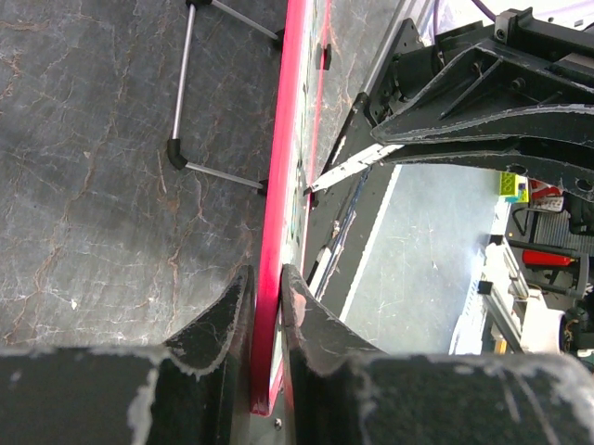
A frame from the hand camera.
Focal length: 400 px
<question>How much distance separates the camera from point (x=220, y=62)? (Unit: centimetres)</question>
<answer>36.1 centimetres</answer>
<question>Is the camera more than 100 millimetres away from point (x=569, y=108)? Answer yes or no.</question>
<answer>yes</answer>
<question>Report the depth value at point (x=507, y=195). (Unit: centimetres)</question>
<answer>92.3 centimetres</answer>
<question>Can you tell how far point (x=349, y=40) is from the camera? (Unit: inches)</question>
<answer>20.0 inches</answer>
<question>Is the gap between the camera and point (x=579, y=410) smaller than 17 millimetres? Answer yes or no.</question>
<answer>no</answer>
